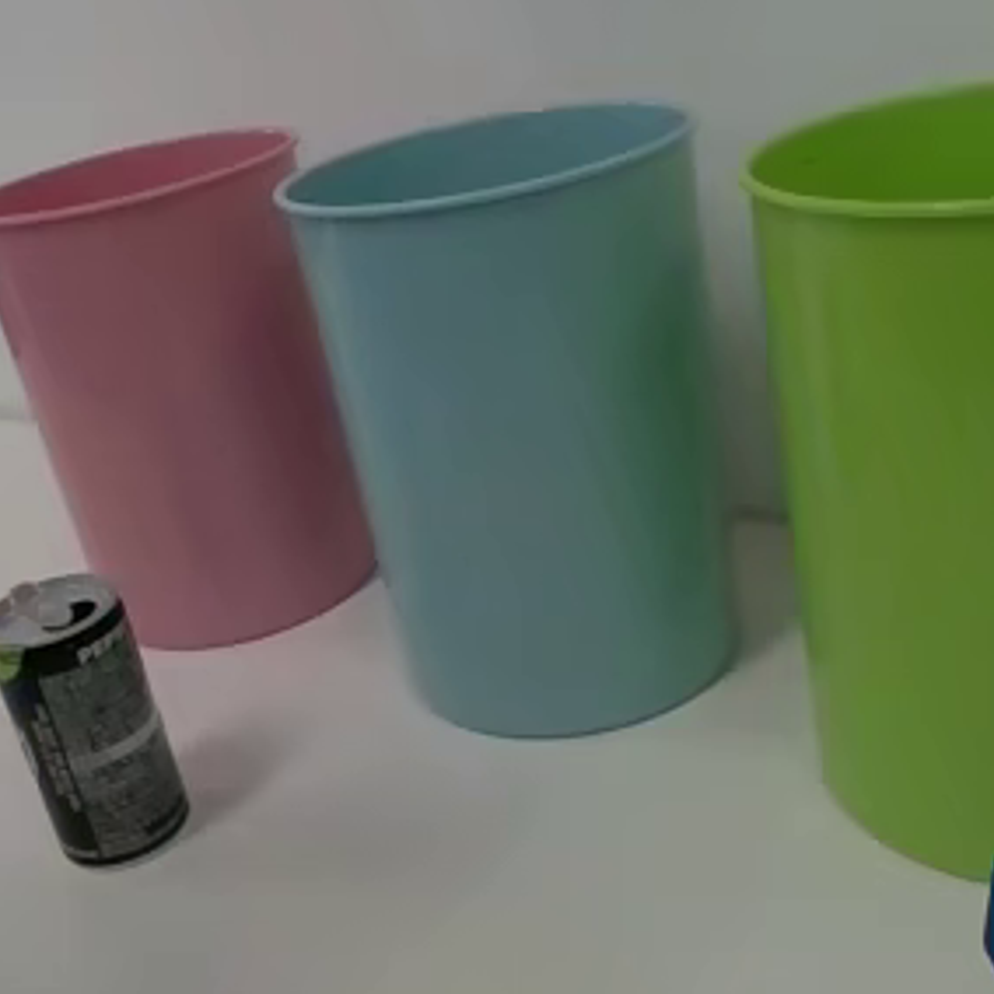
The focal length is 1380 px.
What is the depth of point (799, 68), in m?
0.589
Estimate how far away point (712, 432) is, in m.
0.546
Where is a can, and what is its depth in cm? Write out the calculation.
Pixel: (75, 687)
Opposite edges: (38, 583), (130, 859)
Apparent span = √((130 - 38)² + (859 - 583)²) = 291 px
Actual span ≈ 11.1 cm
Depth = focal length × actual span / apparent span = 1380 × 11.1 / 291 = 52.6 cm
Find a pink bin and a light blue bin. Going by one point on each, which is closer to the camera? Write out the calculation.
Pink bin: pixel (173, 369), depth ≈ 62.0 cm
Light blue bin: pixel (523, 369), depth ≈ 48.4 cm
Depths: 48.4 < 62.0
Closer to the camera: light blue bin
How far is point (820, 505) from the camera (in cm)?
42.4
